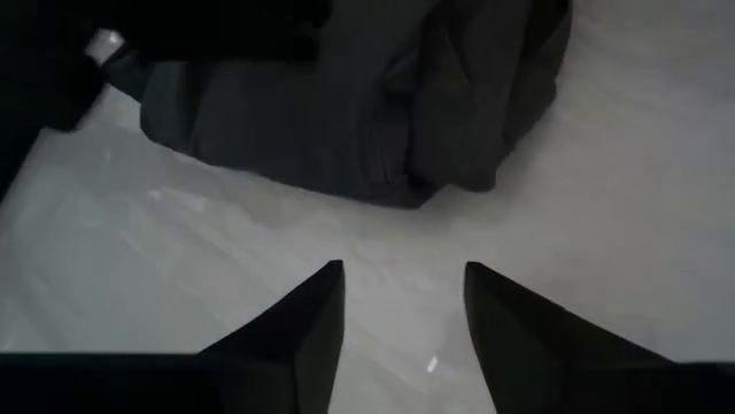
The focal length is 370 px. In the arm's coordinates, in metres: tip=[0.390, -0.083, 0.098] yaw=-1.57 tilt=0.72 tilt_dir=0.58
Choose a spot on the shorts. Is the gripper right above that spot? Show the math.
Shorts: pixel (379, 115)
Spot straight below the gripper: (473, 283)
Gap right in the image ~ -0.029 m
Gap up in the image ~ 0.078 m
Image right, in the arm's axes = (cos(yaw), sin(yaw)) = (cos(-1.57), sin(-1.57)) = (0.001, -1.000)
Image up, in the arm's axes = (-sin(yaw), cos(yaw)) = (1.000, 0.001)
Move = gap right * image right + gap up * image up = -0.029 * (0.001, -1.000) + 0.078 * (1.000, 0.001) = (0.078, 0.029) m
Goal = tip + move = (0.390, -0.083) + (0.078, 0.029) = (0.468, -0.054) m
Length of the move = sqrt(0.078**2 + 0.029**2) = 0.083 m
Lined up (within 0.02 m)? 0.083 >= 0.02, so no
